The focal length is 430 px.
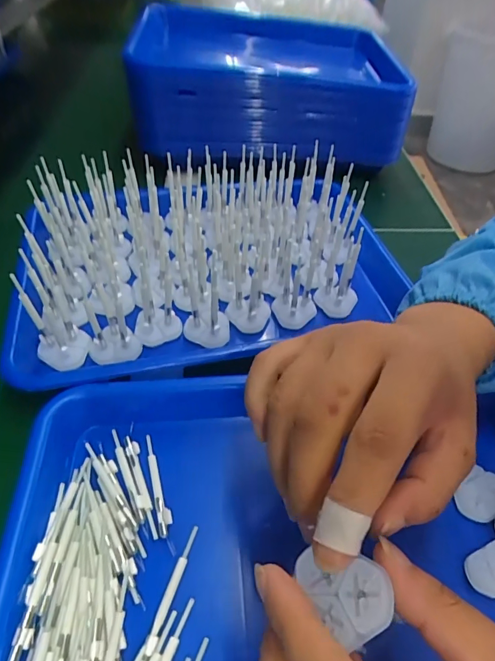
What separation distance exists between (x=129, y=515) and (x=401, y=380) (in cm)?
17.4

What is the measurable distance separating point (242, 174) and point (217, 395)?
0.877 feet

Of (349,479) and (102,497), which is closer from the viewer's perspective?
(349,479)

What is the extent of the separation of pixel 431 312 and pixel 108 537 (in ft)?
0.778

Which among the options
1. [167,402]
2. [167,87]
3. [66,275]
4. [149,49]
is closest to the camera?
[167,402]

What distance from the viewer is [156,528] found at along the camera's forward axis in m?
0.243

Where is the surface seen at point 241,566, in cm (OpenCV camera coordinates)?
(-0.4, 13.4, 23.5)

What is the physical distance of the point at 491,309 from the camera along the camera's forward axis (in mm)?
260

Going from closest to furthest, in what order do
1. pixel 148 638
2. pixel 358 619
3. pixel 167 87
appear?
pixel 358 619 < pixel 148 638 < pixel 167 87

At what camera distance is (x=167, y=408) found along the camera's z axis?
0.295m

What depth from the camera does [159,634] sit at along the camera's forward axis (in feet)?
0.669

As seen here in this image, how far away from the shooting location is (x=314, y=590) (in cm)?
15.5

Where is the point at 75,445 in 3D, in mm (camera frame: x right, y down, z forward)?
(-115, 77, 287)

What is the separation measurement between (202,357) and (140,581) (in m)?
0.146

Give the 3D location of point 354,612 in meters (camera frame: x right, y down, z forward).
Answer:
(0.038, 0.101, 0.145)

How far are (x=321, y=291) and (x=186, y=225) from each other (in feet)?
0.552

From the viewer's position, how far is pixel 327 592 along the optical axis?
0.153 m

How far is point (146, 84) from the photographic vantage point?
0.493 m

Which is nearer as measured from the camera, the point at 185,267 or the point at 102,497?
the point at 102,497

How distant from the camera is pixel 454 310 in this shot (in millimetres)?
267

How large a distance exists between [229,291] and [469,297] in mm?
193

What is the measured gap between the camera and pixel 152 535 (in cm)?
24.1

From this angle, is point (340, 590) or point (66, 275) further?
point (66, 275)
